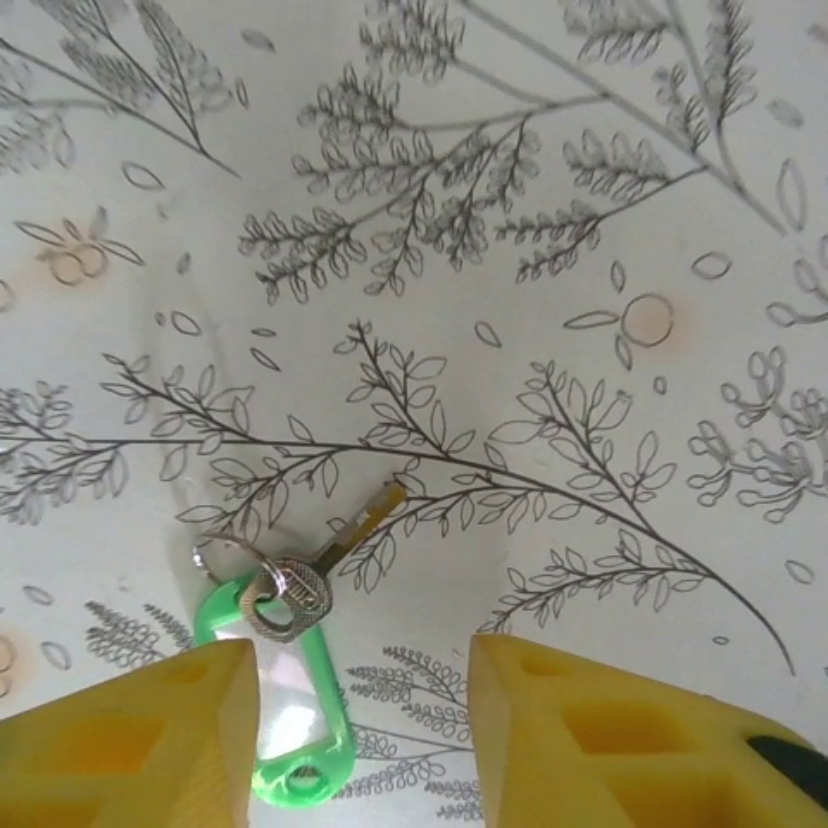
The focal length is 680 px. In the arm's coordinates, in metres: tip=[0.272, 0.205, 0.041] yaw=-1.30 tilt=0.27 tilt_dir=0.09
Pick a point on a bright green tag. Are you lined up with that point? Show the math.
Bright green tag: pixel (285, 682)
Where the gripper would land: (354, 582)
Offset right in the picture ≈ -0.014 m
Offset up in the picture ≈ -0.019 m
Picture right, in the arm's axes = (cos(yaw), sin(yaw)) = (cos(-1.30), sin(-1.30)) = (0.267, -0.964)
Picture up, in the arm's axes = (-sin(yaw), cos(yaw)) = (0.964, 0.267)
Move = offset right · picture right + offset up · picture up = -0.014 · (0.267, -0.964) + (-0.019) · (0.964, 0.267) = (-0.022, 0.008) m
Goal = tip + move = (0.272, 0.205) + (-0.022, 0.008) = (0.250, 0.213) m
Length of the move = √((-0.022)² + 0.008²) = 0.023 m
Lined up (within 0.02 m)? 0.023 ≥ 0.02, so no
